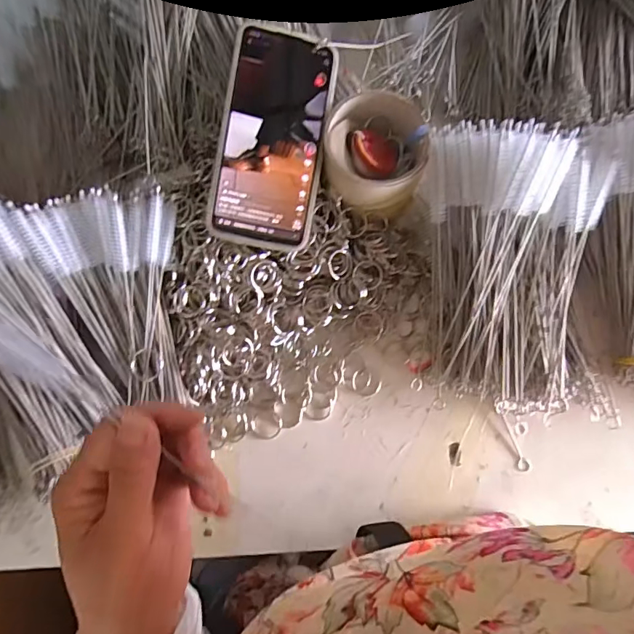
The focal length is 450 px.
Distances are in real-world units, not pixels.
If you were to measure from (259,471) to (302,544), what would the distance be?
6.5cm

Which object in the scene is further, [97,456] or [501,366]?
[501,366]

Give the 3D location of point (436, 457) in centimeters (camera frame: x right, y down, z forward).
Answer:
(9.9, 11.6, 37.4)

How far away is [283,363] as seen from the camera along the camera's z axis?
378mm

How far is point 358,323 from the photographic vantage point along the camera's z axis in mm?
387

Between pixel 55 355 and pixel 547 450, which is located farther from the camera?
pixel 547 450

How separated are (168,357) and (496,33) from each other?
400 millimetres

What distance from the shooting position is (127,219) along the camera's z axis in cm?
34.9

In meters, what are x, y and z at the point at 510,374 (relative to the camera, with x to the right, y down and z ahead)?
(0.155, 0.046, 0.362)

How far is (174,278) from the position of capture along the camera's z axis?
0.36m

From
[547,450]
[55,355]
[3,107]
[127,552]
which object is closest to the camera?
[127,552]

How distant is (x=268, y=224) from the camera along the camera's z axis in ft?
1.15

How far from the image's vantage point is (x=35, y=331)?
1.105 feet

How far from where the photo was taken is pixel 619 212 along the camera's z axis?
355 mm

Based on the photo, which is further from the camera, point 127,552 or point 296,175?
point 296,175

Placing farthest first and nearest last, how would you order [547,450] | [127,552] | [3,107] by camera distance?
[3,107] → [547,450] → [127,552]

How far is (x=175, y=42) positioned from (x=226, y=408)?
28.8cm

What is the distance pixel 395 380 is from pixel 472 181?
0.17m

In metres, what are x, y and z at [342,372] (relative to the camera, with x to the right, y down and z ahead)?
(0.022, 0.047, 0.381)

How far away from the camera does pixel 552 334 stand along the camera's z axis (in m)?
0.35

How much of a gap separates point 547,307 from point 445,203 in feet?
0.37

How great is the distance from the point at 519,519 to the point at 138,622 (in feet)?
0.91

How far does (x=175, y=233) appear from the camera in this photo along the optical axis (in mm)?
362
